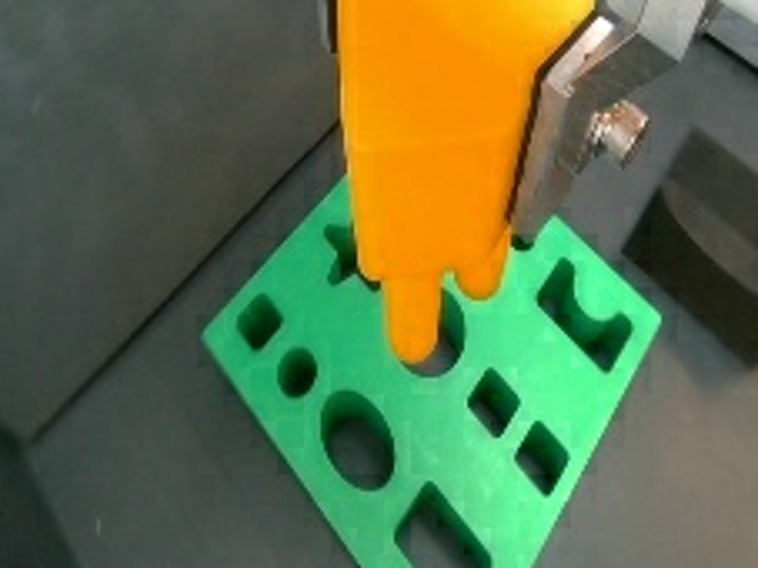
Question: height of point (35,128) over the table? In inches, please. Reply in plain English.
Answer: Point (35,128) is 4 inches above the table.

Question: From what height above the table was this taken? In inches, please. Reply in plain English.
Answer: The camera is 15 inches above the table.

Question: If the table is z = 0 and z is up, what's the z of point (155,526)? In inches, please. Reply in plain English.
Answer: Measured up from the table, point (155,526) is at 0 inches.

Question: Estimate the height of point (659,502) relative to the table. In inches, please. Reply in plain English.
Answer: Measured up from the table, point (659,502) is at 0 inches.

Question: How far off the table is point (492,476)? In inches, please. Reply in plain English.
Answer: Measured up from the table, point (492,476) is at 2 inches.

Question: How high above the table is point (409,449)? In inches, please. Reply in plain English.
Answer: Measured up from the table, point (409,449) is at 2 inches.

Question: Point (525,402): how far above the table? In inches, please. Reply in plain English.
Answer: Point (525,402) is 2 inches above the table.

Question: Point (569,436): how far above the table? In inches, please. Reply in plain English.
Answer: Measured up from the table, point (569,436) is at 2 inches.

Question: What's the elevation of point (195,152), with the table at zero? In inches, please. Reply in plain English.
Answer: Point (195,152) is 2 inches above the table.

